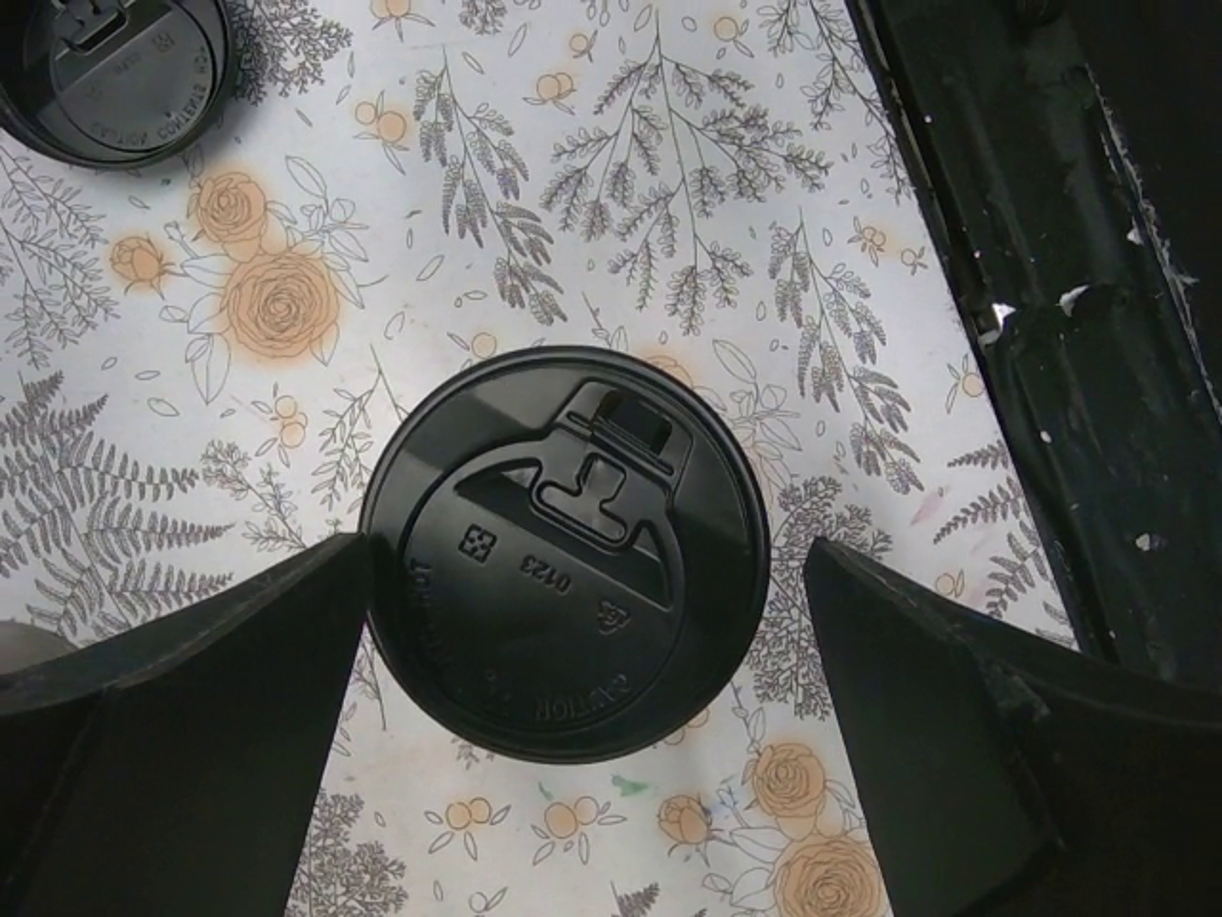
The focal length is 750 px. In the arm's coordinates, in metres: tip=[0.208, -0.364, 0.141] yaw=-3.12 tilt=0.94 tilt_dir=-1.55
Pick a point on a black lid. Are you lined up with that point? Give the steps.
Black lid: at (566, 520)
Where the gripper would land, going straight down: (589, 555)
Offset right in the image: about -0.005 m
Offset up in the image: about 0.007 m
Image right, in the arm's axes = (cos(yaw), sin(yaw)) = (cos(-3.12), sin(-3.12)) = (-1.000, -0.022)
Image up, in the arm's axes = (-sin(yaw), cos(yaw)) = (0.022, -1.000)
Move = offset right * image right + offset up * image up = -0.005 * (-1.000, -0.022) + 0.007 * (0.022, -1.000) = (0.005, -0.007) m
Target = tip + move = (0.208, -0.364) + (0.005, -0.007) = (0.213, -0.371) m
Length of the move = sqrt(0.005^2 + (-0.007)^2) = 0.009 m
Lined up (within 0.02 m)? 0.009 < 0.02, so yes
